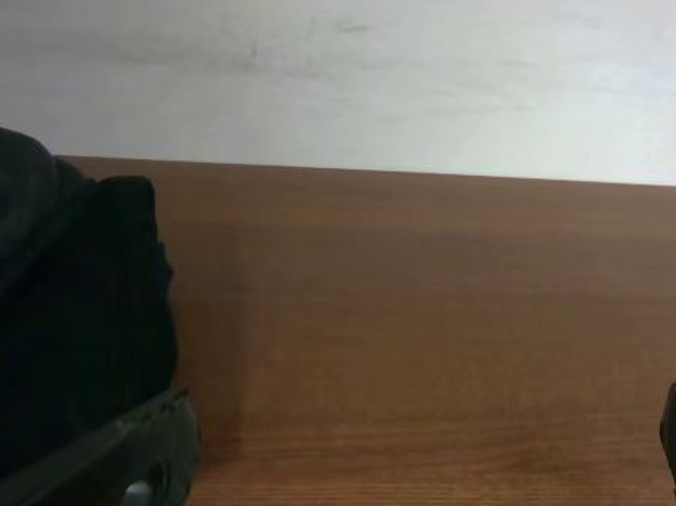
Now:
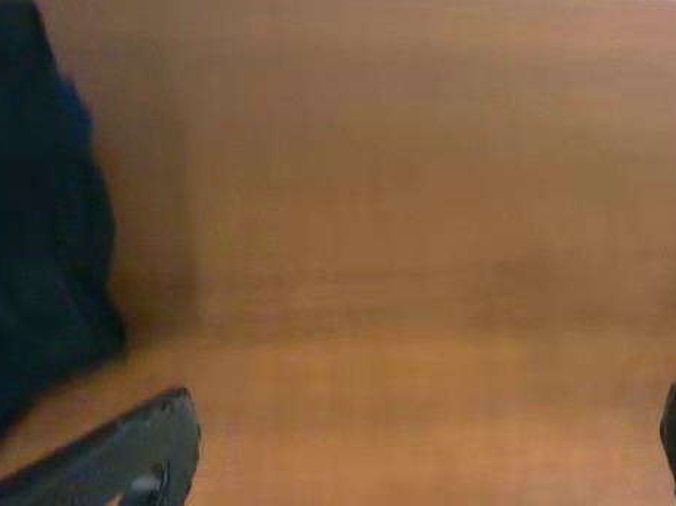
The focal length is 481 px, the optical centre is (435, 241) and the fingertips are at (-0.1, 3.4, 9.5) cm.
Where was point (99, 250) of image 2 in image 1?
[164, 374]
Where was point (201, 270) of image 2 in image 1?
[247, 409]
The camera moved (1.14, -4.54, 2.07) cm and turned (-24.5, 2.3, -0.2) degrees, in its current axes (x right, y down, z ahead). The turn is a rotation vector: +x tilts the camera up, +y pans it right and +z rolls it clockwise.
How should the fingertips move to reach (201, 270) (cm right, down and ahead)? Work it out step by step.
Match in image 1: (247, 409)
Lens distortion: small
Without the rotation = (247, 409) rotated by (24.5, -2.3, 0.2) degrees = (235, 197)
Parallax in y = 197 - 270 = -73 px
Pixels from centre = 197 - 241 = -44 px
Depth = (focal length * move down - pixels from centre * move ahead) / parallax = (481 * (-4.54) - (-44) * 2.07) / (-73) = (-2183.74 - (-91.08)) / (-73) = -2092.66 / (-73) = 28.7 cm
Right of the camera = (x - centre x) * depth / focal length = (201 - 435) * 28.7 / 481 = -14.0 cm
Down from the camera = (y - centre y) * depth / focal length = (270 - 241) * 28.7 / 481 = 1.7 cm
Offset = (right, down, depth) - fingertips = (-14.0, 1.7, 28.7) - (-0.1, 3.4, 9.5) = (-13.9, -1.7, 19.2) cm
Between the fingers? no
